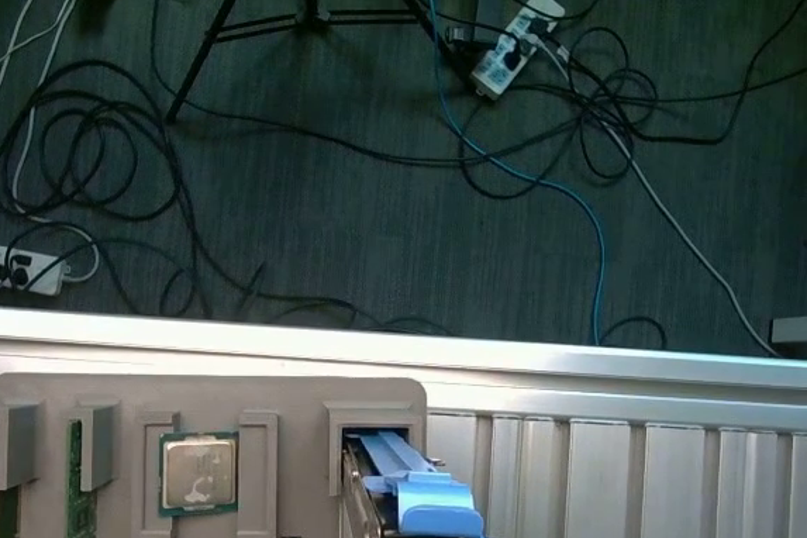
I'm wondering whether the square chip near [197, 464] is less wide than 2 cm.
no
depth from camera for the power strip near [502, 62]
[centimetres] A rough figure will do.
Around 113 cm.
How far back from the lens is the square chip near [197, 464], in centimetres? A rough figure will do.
It's roughly 26 cm from the lens.
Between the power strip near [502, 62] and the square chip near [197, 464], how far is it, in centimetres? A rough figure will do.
Around 114 cm, point to point.
